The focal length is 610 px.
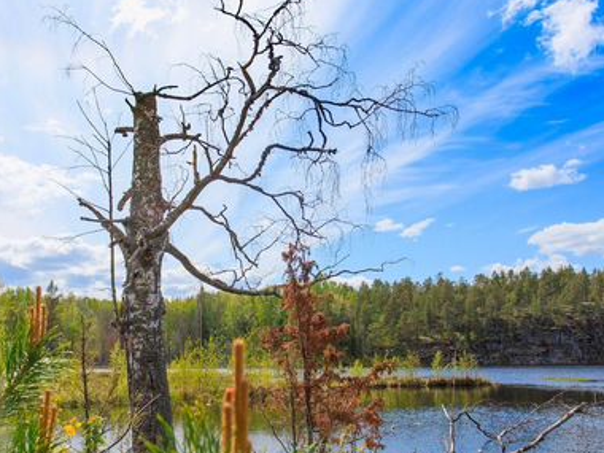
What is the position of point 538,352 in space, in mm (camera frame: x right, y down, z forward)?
(27976, 15168, 76167)

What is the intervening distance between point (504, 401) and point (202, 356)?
1219 centimetres

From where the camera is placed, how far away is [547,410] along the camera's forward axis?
21111mm

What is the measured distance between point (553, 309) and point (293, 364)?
252 feet

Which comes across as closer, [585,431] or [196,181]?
[196,181]

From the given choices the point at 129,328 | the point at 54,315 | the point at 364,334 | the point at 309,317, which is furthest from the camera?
the point at 364,334

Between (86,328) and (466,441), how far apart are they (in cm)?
1185

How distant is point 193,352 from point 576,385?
22.8 m

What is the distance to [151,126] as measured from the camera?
667 centimetres

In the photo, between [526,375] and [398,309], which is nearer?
[526,375]

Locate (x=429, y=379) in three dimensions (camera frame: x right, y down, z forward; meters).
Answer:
(6.98, 8.50, 34.48)

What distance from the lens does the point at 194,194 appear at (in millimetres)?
6013

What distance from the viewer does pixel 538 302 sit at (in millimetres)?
79550

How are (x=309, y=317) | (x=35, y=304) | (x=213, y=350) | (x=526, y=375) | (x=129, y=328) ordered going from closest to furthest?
(x=35, y=304) → (x=129, y=328) → (x=309, y=317) → (x=213, y=350) → (x=526, y=375)

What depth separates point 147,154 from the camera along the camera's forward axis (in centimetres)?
657

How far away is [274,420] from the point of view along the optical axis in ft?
50.4

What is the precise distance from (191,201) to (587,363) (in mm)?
78162

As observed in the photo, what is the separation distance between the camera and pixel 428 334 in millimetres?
76954

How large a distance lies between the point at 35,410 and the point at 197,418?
64 centimetres

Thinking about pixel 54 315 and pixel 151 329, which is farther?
pixel 151 329

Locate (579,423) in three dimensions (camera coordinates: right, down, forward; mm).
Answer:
(7669, 5534, 17785)

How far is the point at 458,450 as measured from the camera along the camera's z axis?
13.7m

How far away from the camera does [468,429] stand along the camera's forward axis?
55.7 feet
